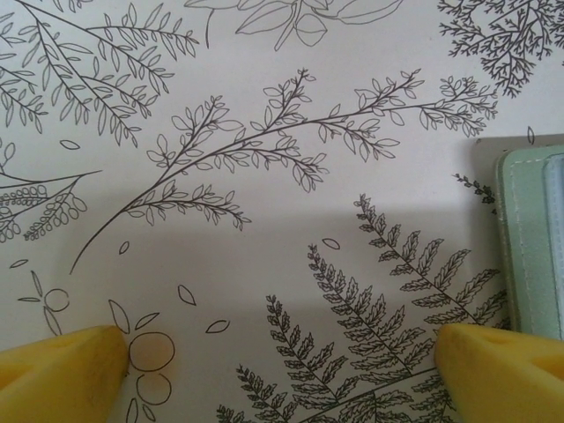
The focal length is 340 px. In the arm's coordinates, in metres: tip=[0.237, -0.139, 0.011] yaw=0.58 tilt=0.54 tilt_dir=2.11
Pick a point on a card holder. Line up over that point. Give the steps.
Card holder: pixel (531, 172)
Where the gripper would land: (291, 336)
Error right in the picture ≈ 0.064 m
Error up in the picture ≈ 0.043 m
Picture right, in the arm's axes = (cos(yaw), sin(yaw)) = (cos(0.58), sin(0.58)) = (0.836, 0.548)
Picture up, in the arm's axes = (-sin(yaw), cos(yaw)) = (-0.548, 0.836)
Move = error right × picture right + error up × picture up = 0.064 × (0.836, 0.548) + 0.043 × (-0.548, 0.836) = (0.030, 0.071) m
Target = tip + move = (0.237, -0.139) + (0.030, 0.071) = (0.267, -0.068) m
Distance to move = √(0.030² + 0.071²) = 0.077 m
Lined up already (within 0.02 m)? 0.077 ≥ 0.02, so no
